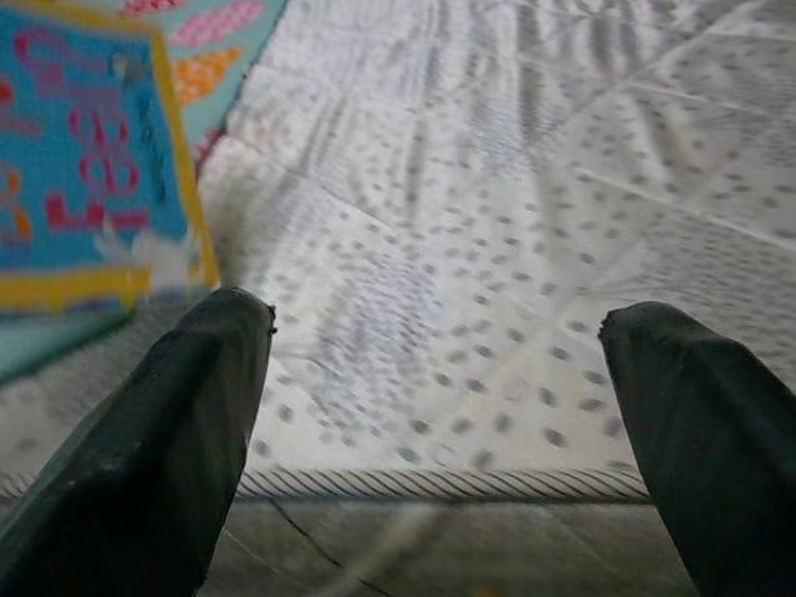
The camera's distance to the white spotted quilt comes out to 29.7 centimeters.
